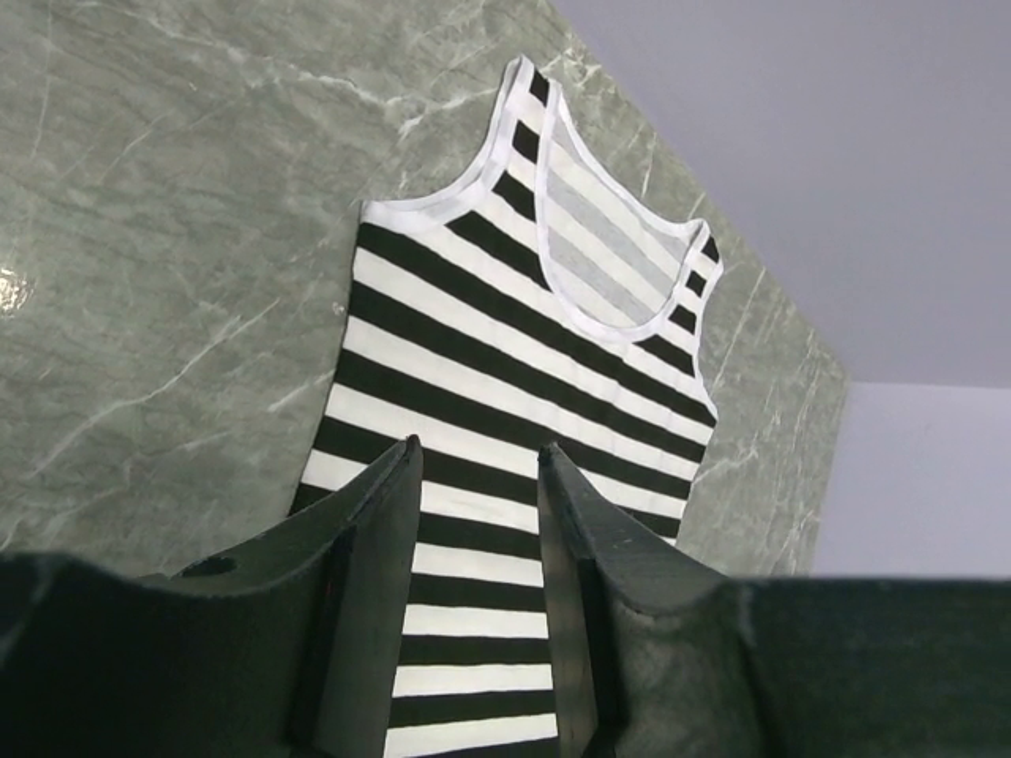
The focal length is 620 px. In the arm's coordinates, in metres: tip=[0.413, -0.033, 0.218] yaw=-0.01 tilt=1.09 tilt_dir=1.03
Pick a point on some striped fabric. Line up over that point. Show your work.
Striped fabric: pixel (525, 311)
Spot straight below the gripper: (198, 413)
Error right in the image ≈ 0.217 m
Error up in the image ≈ 0.065 m
Image right, in the arm's axes = (cos(yaw), sin(yaw)) = (cos(-0.01), sin(-0.01)) = (1.000, -0.010)
Image up, in the arm's axes = (-sin(yaw), cos(yaw)) = (0.010, 1.000)
Move = error right * image right + error up * image up = 0.217 * (1.000, -0.010) + 0.065 * (0.010, 1.000) = (0.218, 0.063) m
Target = tip + move = (0.413, -0.033) + (0.218, 0.063) = (0.631, 0.030) m
Distance to move = sqrt(0.218^2 + 0.063^2) = 0.227 m
Lined up before the move (within 0.02 m)? 0.227 >= 0.02, so no
